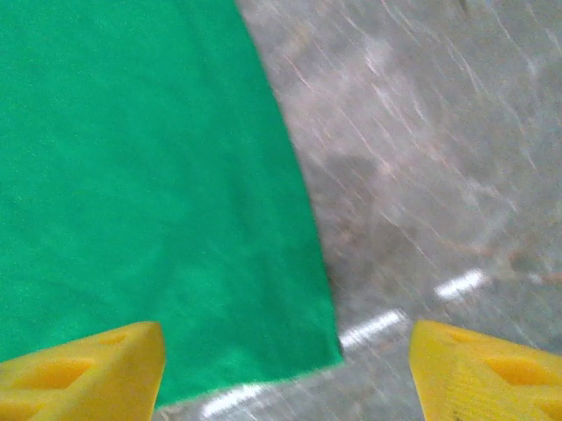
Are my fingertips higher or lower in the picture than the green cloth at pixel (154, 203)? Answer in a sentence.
In the picture, the fingertips appear lower than the green cloth at pixel (154, 203).
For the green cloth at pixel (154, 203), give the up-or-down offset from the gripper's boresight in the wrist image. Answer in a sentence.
Aligning the fingers with the green cloth, as seen in the wrist camera, takes a vertical move of 0.3 cm up.
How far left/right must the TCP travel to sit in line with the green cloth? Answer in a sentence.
To line the gripper up with the green cloth, it needs to move 6.2 cm left.
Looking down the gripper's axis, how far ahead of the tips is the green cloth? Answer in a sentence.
Along where the gripper points, the separation between its tips and the green cloth is 7.8 cm.
